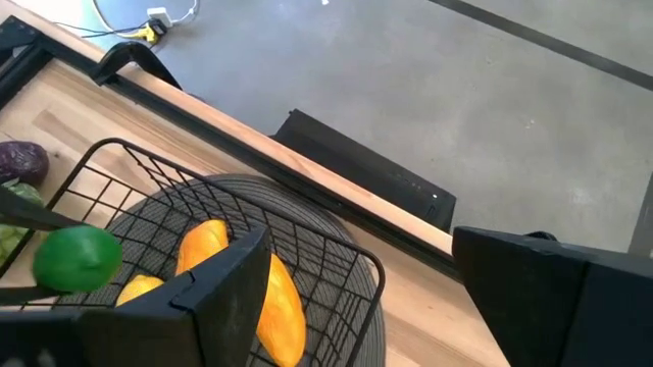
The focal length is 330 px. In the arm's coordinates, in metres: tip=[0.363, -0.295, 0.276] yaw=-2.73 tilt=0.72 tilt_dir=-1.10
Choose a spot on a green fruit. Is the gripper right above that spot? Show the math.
Green fruit: pixel (78, 256)
Spot straight below the gripper: (355, 287)
Offset right in the picture ≈ -0.212 m
Offset up in the picture ≈ 0.014 m
Picture right, in the arm's axes = (cos(yaw), sin(yaw)) = (cos(-2.73), sin(-2.73)) = (-0.916, -0.400)
Picture up, in the arm's axes = (-sin(yaw), cos(yaw)) = (0.400, -0.916)
Move = offset right × picture right + offset up × picture up = -0.212 × (-0.916, -0.400) + 0.014 × (0.400, -0.916) = (0.200, 0.072) m
New position = tip + move = (0.363, -0.295) + (0.200, 0.072) = (0.563, -0.223) m
Length of the move = √(0.200² + 0.072²) = 0.213 m
Lined up (within 0.02 m)? 0.213 ≥ 0.02, so no
